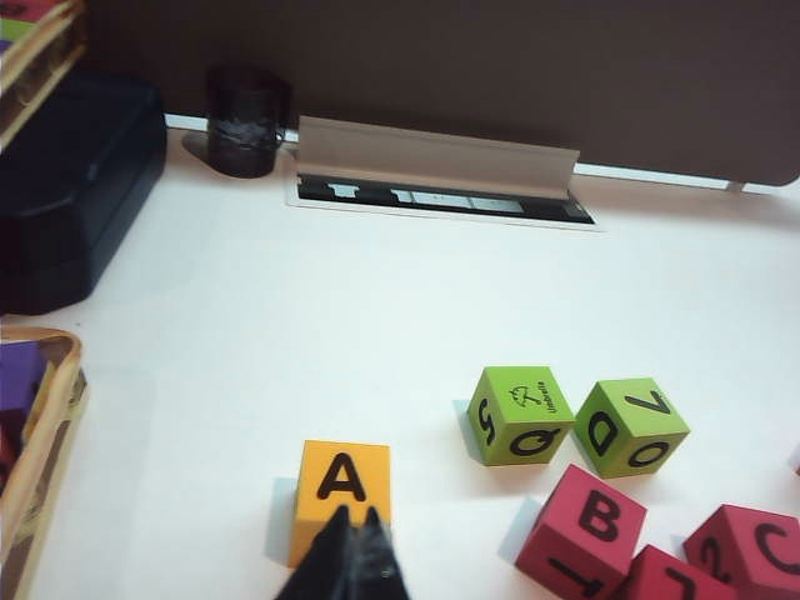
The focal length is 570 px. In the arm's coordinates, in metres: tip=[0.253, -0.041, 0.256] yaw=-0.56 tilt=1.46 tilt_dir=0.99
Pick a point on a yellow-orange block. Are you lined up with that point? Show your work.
Yellow-orange block: at (340, 474)
Spot straight below the gripper: below the image
Gap right in the image ≈ -0.002 m
Gap up in the image ≈ 0.146 m
Image right, in the arm's axes = (cos(yaw), sin(yaw)) = (cos(-0.56), sin(-0.56)) = (0.847, -0.531)
Image up, in the arm's axes = (-sin(yaw), cos(yaw)) = (0.531, 0.847)
Move = gap right * image right + gap up * image up = -0.002 * (0.847, -0.531) + 0.146 * (0.531, 0.847) = (0.076, 0.125) m
Target = tip + move = (0.253, -0.041) + (0.076, 0.125) = (0.329, 0.084) m
Length of the move = sqrt(0.076^2 + 0.125^2) = 0.146 m
Lined up (within 0.02 m)? 0.146 >= 0.02, so no
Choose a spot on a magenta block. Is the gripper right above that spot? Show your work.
Magenta block: at (579, 546)
Spot straight below the gripper: below the image
Gap right in the image ≈ 0.133 m
Gap up in the image ≈ 0.123 m
Image right, in the arm's axes = (cos(yaw), sin(yaw)) = (cos(-0.56), sin(-0.56)) = (0.847, -0.531)
Image up, in the arm's axes = (-sin(yaw), cos(yaw)) = (0.531, 0.847)
Move = gap right * image right + gap up * image up = 0.133 * (0.847, -0.531) + 0.123 * (0.531, 0.847) = (0.178, 0.034) m
Target = tip + move = (0.253, -0.041) + (0.178, 0.034) = (0.431, -0.007) m
Length of the move = sqrt(0.178^2 + 0.034^2) = 0.181 m
Lined up (within 0.02 m)? 0.181 >= 0.02, so no
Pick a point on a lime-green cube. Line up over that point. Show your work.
Lime-green cube: at (520, 415)
Spot straight below the gripper: below the image
Gap right in the image ≈ 0.110 m
Gap up in the image ≈ 0.210 m
Image right, in the arm's axes = (cos(yaw), sin(yaw)) = (cos(-0.56), sin(-0.56)) = (0.847, -0.531)
Image up, in the arm's axes = (-sin(yaw), cos(yaw)) = (0.531, 0.847)
Move = gap right * image right + gap up * image up = 0.110 * (0.847, -0.531) + 0.210 * (0.531, 0.847) = (0.205, 0.119) m
Target = tip + move = (0.253, -0.041) + (0.205, 0.119) = (0.458, 0.078) m
Length of the move = sqrt(0.205^2 + 0.119^2) = 0.237 m
Already lined up (within 0.02 m)? 0.237 >= 0.02, so no
